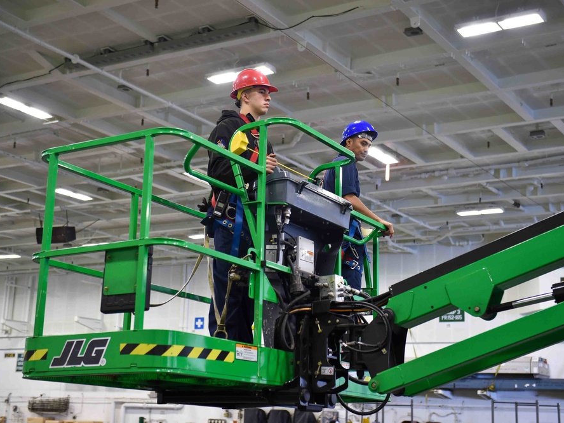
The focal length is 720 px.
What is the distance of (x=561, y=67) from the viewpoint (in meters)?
13.6

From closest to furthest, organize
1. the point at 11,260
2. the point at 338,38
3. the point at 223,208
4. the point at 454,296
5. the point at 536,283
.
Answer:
the point at 454,296 → the point at 223,208 → the point at 338,38 → the point at 536,283 → the point at 11,260

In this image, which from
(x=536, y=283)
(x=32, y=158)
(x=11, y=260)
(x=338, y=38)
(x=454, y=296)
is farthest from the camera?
(x=11, y=260)

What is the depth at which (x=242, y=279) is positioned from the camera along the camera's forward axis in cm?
541

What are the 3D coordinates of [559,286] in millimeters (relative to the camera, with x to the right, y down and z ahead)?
(1793, 483, 4608)

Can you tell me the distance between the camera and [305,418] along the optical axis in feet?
72.8

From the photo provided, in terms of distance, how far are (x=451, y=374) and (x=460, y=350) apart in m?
0.26

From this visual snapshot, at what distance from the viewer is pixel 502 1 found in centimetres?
1176

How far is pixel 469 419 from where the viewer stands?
2344 cm

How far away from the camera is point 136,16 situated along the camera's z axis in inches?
495

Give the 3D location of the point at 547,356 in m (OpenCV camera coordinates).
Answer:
(8.71, 4.76, 23.35)

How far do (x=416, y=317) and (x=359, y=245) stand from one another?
227 centimetres

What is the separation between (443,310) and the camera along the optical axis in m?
4.86

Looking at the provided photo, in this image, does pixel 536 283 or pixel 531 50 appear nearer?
pixel 531 50

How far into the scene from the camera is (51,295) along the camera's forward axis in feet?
109

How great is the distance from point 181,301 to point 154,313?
64.9 inches

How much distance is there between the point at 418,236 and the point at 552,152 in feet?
26.7

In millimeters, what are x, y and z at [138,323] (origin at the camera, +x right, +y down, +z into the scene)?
(-874, 684, 4372)

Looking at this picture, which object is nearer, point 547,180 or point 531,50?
point 531,50

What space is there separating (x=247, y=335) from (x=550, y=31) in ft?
29.6

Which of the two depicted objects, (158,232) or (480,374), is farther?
(158,232)

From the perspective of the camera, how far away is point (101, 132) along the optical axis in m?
17.2

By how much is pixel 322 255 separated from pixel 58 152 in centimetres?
231
